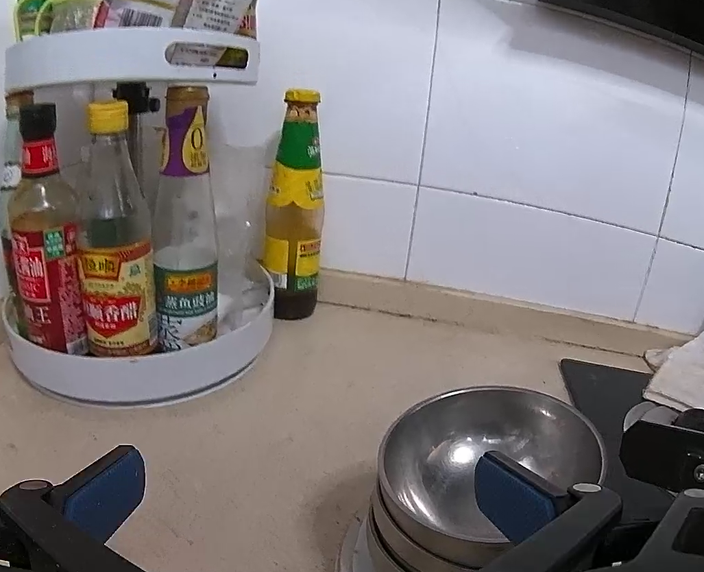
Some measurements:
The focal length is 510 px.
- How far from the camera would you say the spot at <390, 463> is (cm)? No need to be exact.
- 24 cm
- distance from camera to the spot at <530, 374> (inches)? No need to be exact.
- 22 in
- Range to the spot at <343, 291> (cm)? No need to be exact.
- 65 cm
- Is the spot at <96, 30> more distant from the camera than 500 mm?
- No
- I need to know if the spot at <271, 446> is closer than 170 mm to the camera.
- No
